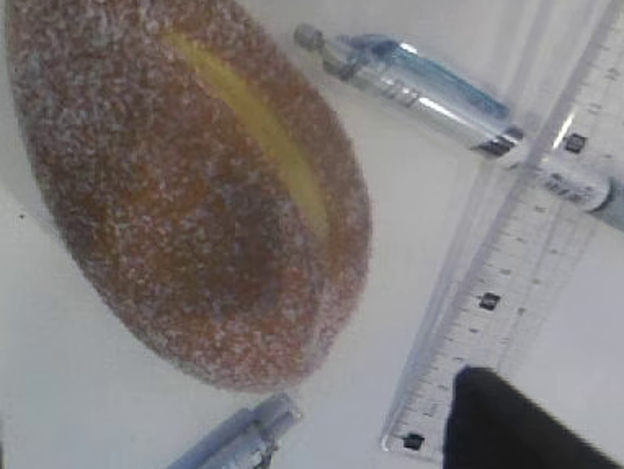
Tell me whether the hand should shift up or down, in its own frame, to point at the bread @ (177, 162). Shift up.
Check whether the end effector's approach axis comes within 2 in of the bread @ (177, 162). yes
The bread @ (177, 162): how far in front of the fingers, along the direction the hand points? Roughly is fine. About 4 cm along the axis.
